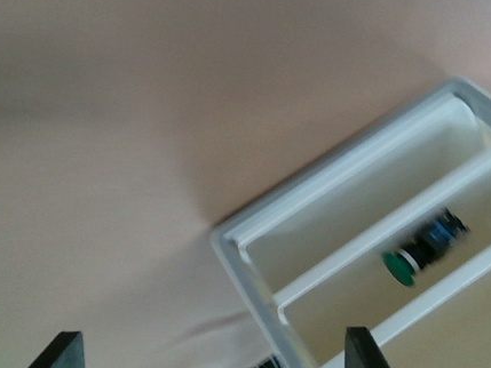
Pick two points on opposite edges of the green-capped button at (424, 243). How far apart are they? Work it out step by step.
True size ≈ 7.9 cm
Edge pixels: (392, 275), (455, 215)
Size in the image = √((455 − 392)² + (275 − 215)²) = 87 px
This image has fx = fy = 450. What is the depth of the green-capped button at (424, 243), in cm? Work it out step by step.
Depth = focal length × true size ÷ size in the image = 450 × 7.9 ÷ 87 = 40.9 cm
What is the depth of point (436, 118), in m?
0.414
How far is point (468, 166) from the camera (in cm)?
37.8
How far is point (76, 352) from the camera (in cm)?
14.5
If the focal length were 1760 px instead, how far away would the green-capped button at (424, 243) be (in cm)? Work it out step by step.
Depth = focal length × true size ÷ size in the image = 1760 × 7.9 ÷ 87 = 159.8 cm
